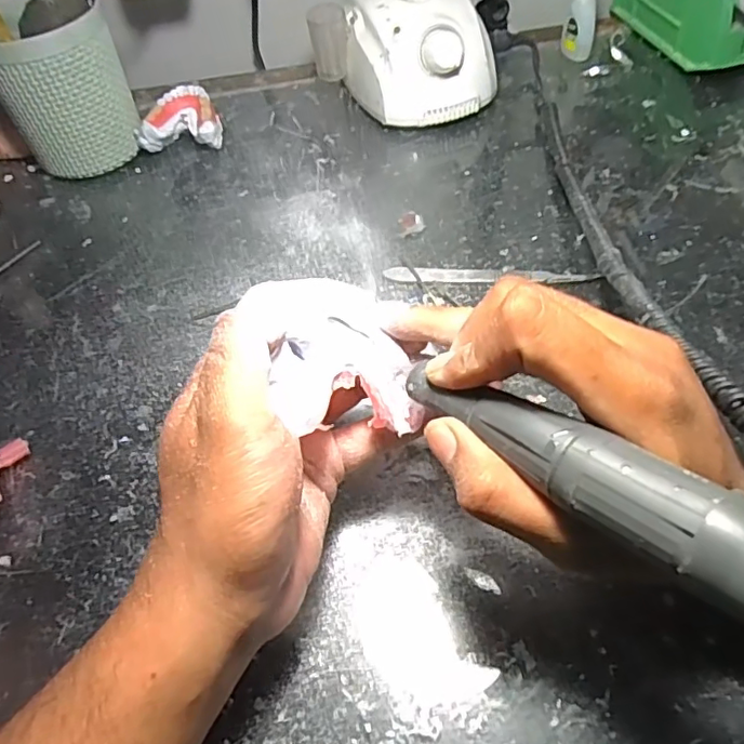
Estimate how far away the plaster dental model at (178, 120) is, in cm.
50.3
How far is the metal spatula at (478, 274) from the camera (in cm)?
38.1
